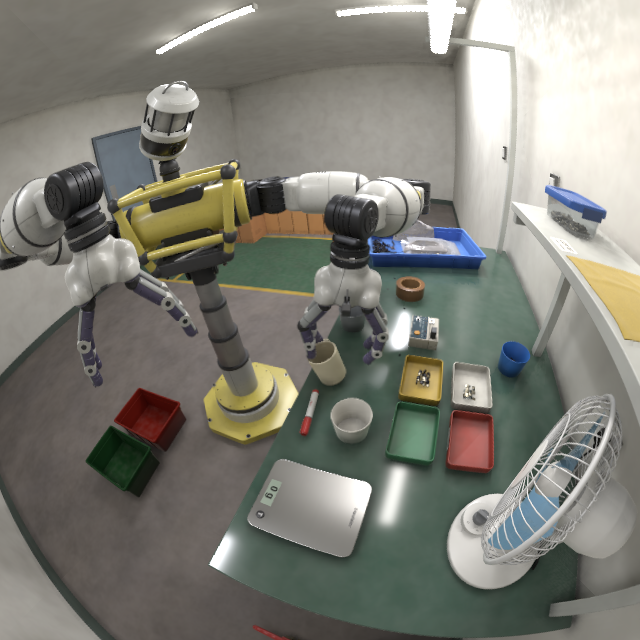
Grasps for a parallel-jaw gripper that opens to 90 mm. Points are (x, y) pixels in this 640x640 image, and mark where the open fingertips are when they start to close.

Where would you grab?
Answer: [[333, 437], [372, 433]]

